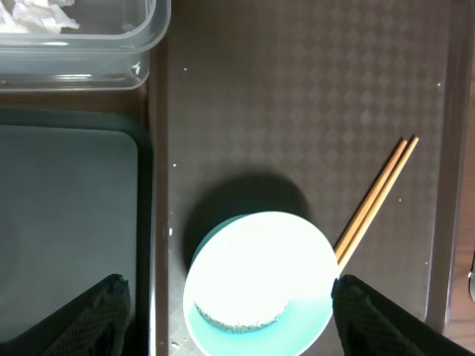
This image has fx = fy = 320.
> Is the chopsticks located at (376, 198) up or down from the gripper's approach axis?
down
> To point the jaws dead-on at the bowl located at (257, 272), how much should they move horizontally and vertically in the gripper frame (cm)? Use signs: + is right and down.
2.4, 12.0
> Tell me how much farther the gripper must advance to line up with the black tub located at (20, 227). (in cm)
11.6
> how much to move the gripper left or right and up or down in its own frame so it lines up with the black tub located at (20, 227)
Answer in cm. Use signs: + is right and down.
-14.8, 5.9
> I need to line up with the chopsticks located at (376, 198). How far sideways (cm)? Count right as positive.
14.1
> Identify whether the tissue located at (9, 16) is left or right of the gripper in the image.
left
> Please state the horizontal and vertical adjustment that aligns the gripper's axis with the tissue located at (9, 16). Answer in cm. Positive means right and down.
-12.3, -7.6
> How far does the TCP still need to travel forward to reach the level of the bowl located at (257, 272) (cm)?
14.0
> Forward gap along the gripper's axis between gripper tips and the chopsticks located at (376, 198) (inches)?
7.8
